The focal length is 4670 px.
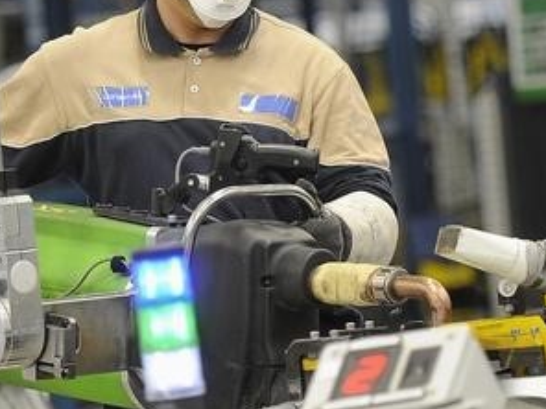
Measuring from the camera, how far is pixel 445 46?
1004 inches

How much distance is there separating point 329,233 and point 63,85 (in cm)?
102

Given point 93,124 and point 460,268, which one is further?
point 460,268

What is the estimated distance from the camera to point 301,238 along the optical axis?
666 cm

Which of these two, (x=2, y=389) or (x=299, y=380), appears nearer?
(x=299, y=380)

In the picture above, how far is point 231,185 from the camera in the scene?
7149mm

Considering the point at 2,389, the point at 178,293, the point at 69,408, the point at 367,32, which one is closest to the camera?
the point at 178,293

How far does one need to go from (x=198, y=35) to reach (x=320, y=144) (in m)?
0.30

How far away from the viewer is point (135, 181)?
26.3ft

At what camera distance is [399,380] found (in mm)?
5829

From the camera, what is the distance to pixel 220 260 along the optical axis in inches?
258

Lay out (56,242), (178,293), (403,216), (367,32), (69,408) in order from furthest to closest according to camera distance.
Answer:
(367,32) → (403,216) → (69,408) → (56,242) → (178,293)

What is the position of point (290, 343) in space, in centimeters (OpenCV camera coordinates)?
(3, 20, 669)

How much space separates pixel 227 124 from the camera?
7937 mm

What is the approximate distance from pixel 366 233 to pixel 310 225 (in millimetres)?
511

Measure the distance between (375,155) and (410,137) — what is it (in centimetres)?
1172

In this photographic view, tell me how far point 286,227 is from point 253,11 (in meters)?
1.48

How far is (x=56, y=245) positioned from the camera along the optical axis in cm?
768

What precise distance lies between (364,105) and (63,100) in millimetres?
545

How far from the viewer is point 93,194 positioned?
827cm

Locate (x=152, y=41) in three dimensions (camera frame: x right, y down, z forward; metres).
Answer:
(-0.21, -0.28, 8.08)

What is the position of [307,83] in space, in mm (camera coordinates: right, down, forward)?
(60, -211, 8170)

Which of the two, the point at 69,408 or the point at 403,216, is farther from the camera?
the point at 403,216
